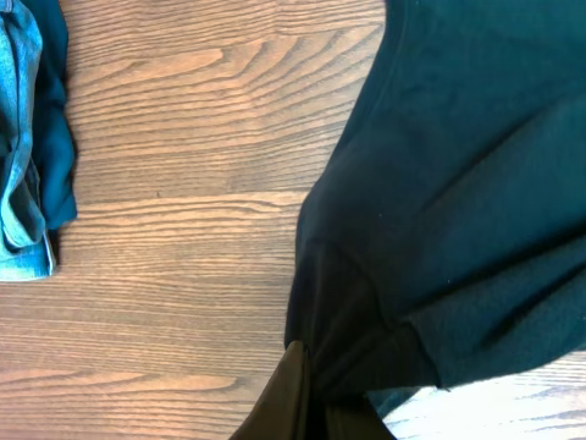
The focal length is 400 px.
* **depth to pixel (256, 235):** 338 mm
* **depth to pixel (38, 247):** 363 mm
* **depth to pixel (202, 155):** 346 mm
